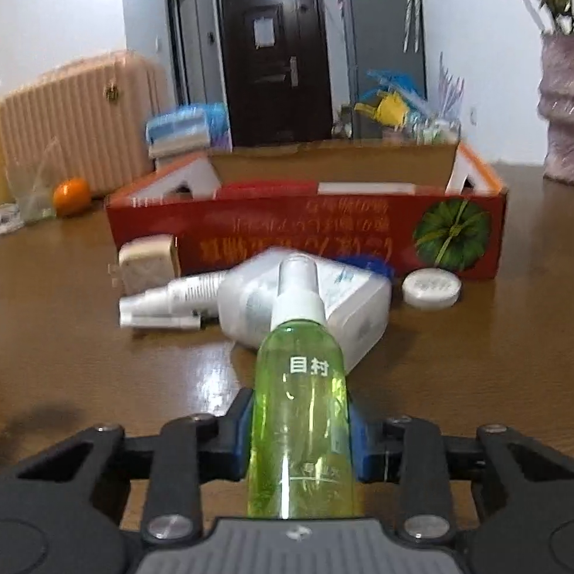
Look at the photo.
Query: Which way in the image would the green spray bottle at pixel [302, 413] need to slide to cover the flat white lid at pixel [433, 287], left or right?
Result: right
Query: To slide the green spray bottle at pixel [302, 413] away from the flat white lid at pixel [433, 287], which way do I push it, left or right, from the camera's view?
Result: left
Query: In top-left-origin pixel coordinates, would checking whether the y of the flat white lid at pixel [433, 287] exceeds the y of the green spray bottle at pixel [302, 413] return true?
Result: no
Query: With fake shallow focus locked on the nearest part of the scene, which of the flat white lid at pixel [433, 287] or the green spray bottle at pixel [302, 413] would look crisper?
Result: the green spray bottle
Query: Sliding the pink suitcase at pixel [81, 131] straight sideways out of the frame, which way is the shorter trip, right or left?
Result: left
